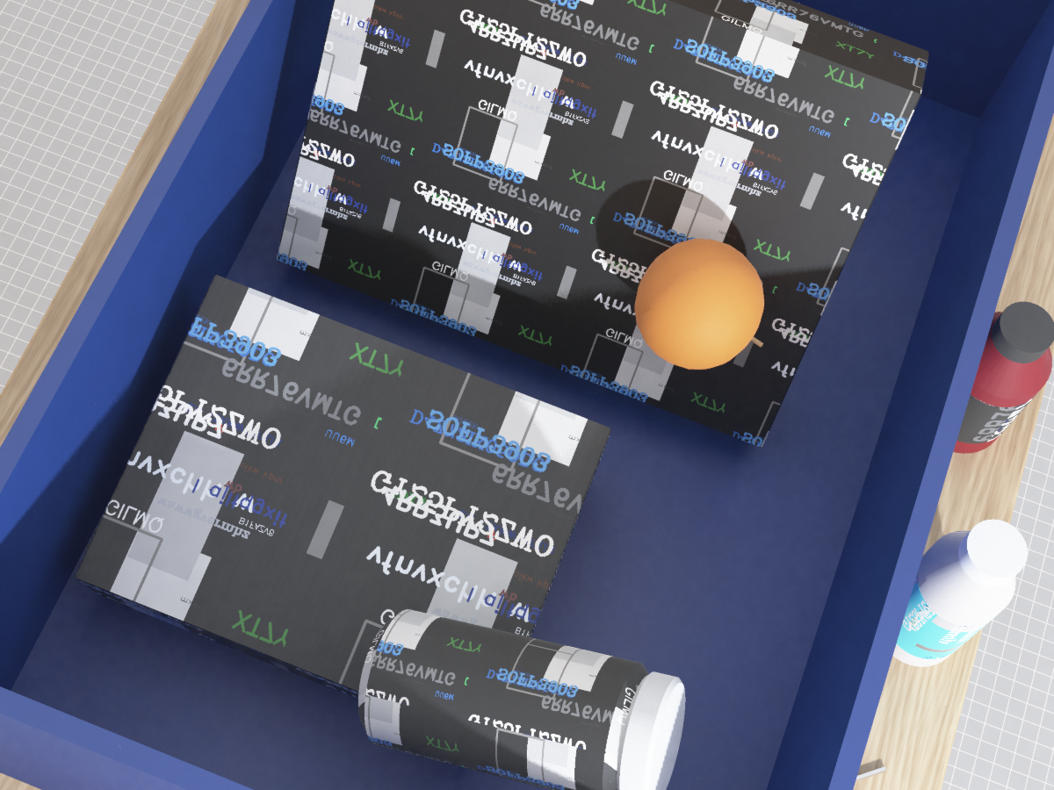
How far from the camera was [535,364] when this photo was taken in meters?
1.011

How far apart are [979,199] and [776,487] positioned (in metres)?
0.195

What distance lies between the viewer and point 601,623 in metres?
0.952

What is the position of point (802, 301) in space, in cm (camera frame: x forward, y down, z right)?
(91.9, -4.8, 14.3)

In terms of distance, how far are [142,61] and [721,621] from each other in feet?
3.950

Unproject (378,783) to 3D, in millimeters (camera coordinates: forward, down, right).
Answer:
(905, 198, -76)

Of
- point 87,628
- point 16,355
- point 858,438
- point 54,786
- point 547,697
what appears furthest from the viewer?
point 16,355

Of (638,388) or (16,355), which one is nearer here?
(638,388)

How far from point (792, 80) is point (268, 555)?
0.346 m

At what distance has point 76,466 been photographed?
2.852 feet

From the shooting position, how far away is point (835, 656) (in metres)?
0.870

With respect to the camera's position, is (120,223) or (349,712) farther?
(120,223)

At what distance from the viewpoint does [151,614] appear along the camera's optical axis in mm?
911

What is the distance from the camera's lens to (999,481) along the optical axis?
101.4 centimetres

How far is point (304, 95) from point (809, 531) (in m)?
0.383

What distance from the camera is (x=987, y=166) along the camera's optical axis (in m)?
1.000

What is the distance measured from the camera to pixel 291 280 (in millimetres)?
1017
